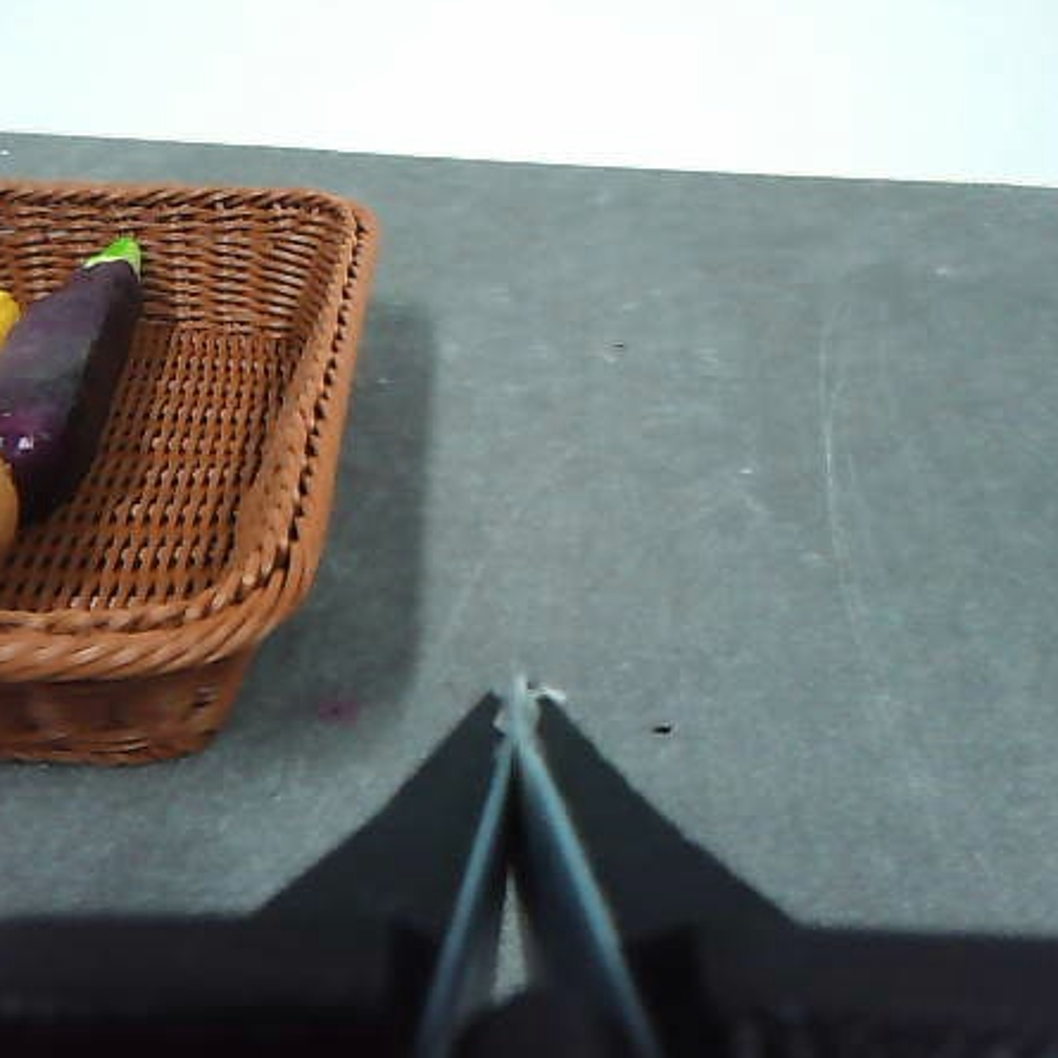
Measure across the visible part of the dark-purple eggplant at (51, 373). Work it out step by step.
True span ≈ 4.1 cm
Edges: (8, 338), (105, 418)
Apparent span = √((105 - 8)² + (418 - 338)²) = 126 px
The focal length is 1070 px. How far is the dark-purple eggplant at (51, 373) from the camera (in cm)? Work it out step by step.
Distance = focal length × true span / apparent span = 1070 × 4.1 / 126 = 34.8 cm
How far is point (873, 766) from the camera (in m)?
0.284
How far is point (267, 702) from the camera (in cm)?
29.1
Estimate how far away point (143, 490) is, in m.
0.360
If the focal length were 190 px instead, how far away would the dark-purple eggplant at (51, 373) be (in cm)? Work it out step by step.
Distance = focal length × true span / apparent span = 190 × 4.1 / 126 = 6.2 cm
